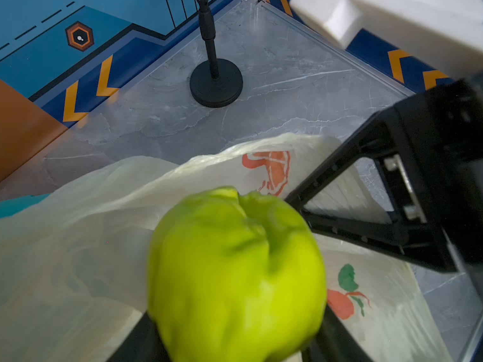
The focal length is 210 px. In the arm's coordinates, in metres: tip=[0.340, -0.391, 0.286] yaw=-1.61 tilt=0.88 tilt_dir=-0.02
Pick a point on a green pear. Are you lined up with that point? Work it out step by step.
Green pear: at (235, 271)
Spot straight below the gripper: (240, 288)
Gap right in the picture ~ -0.001 m
Gap up in the picture ~ 0.007 m
Picture right, in the arm's axes = (cos(yaw), sin(yaw)) = (cos(-1.61), sin(-1.61)) = (-0.039, -0.999)
Picture up, in the arm's axes = (-sin(yaw), cos(yaw)) = (0.999, -0.039)
Move = gap right * picture right + gap up * picture up = -0.001 * (-0.039, -0.999) + 0.007 * (0.999, -0.039) = (0.007, 0.001) m
New position = tip + move = (0.340, -0.391) + (0.007, 0.001) = (0.347, -0.390) m
Length of the move = sqrt(0.007**2 + 0.001**2) = 0.007 m
Lined up (within 0.02 m)? 0.007 < 0.02, so yes
